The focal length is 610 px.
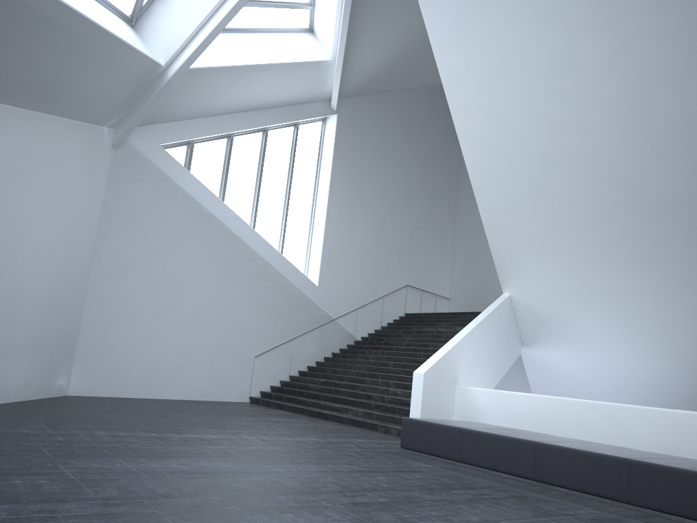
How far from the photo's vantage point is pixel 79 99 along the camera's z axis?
11.2 m

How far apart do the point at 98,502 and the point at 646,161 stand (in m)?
9.93

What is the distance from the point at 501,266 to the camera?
16.3 metres

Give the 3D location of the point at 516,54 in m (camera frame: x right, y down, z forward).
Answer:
(3.05, -3.77, 11.10)

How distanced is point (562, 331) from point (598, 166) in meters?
6.09

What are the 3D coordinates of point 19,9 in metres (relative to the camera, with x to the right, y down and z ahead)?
(-4.13, -3.16, 7.64)

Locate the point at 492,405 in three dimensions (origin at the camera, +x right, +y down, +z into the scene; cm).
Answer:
(293, 293, 1237)

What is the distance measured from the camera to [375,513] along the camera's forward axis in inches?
200

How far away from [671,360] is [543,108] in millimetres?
6624

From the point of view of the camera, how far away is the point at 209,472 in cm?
606

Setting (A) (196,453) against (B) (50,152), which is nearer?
(A) (196,453)

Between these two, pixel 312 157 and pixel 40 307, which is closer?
pixel 40 307

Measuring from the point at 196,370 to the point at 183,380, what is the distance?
45 cm

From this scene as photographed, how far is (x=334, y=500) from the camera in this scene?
5.38m

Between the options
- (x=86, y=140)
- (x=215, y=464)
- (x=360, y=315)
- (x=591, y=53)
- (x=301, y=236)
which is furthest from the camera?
(x=360, y=315)

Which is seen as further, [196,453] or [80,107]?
[80,107]

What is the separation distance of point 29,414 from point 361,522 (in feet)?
21.7

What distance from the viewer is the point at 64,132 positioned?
11.4 metres

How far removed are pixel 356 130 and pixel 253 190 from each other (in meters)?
5.04

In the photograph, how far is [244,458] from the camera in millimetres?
7154

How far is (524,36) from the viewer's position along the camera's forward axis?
10.7 m

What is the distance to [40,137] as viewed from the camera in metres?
10.4

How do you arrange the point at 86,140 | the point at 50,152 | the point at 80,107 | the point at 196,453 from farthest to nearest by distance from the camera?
the point at 86,140 → the point at 80,107 → the point at 50,152 → the point at 196,453
